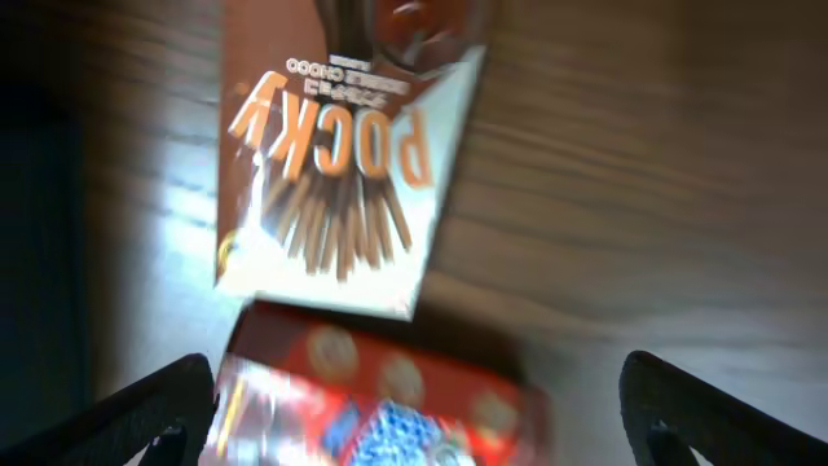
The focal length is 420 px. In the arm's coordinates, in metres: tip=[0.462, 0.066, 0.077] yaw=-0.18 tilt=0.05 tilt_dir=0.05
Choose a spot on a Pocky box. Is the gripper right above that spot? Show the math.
Pocky box: at (344, 168)
Going straight down, the gripper lands at: (402, 261)
Gap right in the image ≈ -0.018 m
Gap up in the image ≈ 0.033 m
Image right, in the arm's axes = (cos(yaw), sin(yaw)) = (cos(-0.18), sin(-0.18)) = (0.984, -0.179)
Image up, in the arm's axes = (-sin(yaw), cos(yaw)) = (0.179, 0.984)
Move = gap right × image right + gap up × image up = -0.018 × (0.984, -0.179) + 0.033 × (0.179, 0.984) = (-0.012, 0.036) m
Goal = tip + move = (0.462, 0.066) + (-0.012, 0.036) = (0.450, 0.102) m
Distance to move = √((-0.012)² + 0.036²) = 0.038 m
Lined up (within 0.02 m)? 0.038 ≥ 0.02, so no
